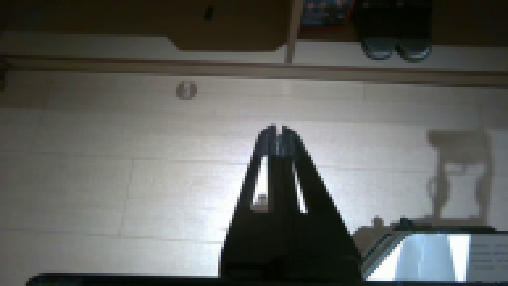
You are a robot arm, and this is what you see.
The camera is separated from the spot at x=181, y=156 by 68.0 centimetres.
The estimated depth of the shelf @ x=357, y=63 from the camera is 66.0 centimetres.
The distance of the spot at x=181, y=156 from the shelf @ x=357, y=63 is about 51.3 centimetres.
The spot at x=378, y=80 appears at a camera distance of 71.0 centimetres.
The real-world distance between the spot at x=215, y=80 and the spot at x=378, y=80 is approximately 45.5 centimetres.
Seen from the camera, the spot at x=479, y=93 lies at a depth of 71.4 centimetres.
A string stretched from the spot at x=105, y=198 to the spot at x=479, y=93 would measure 104.4 centimetres.
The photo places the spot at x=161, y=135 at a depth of 69.6 centimetres.
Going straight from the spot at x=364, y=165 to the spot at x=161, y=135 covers 54.2 centimetres.
